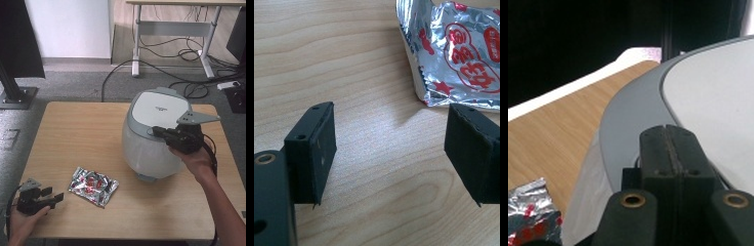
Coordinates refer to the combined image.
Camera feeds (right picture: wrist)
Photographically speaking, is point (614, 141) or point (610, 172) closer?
point (610, 172)

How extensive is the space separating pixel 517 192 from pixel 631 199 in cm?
37.1

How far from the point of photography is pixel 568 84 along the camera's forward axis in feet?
5.002

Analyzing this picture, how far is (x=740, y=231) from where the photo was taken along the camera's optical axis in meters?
0.060

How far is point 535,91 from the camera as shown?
1.427 metres

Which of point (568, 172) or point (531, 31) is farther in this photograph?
point (531, 31)

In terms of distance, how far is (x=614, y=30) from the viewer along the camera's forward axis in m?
1.574

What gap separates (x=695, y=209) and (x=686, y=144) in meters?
0.023

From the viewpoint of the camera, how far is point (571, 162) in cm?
47.1

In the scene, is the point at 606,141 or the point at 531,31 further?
the point at 531,31

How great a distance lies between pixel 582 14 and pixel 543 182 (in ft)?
3.796

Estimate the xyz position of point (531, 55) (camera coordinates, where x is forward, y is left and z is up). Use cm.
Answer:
(133.3, 43.1, 29.2)

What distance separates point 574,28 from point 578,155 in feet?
3.485

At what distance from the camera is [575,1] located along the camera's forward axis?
1352 mm

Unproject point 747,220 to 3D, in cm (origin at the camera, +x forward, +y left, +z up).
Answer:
(6.3, -2.5, -2.1)

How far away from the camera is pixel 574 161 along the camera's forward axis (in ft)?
1.554

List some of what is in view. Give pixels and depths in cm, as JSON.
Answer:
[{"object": "packet", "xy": [514, 228], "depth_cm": 37.6}]

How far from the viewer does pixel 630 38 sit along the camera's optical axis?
1646mm
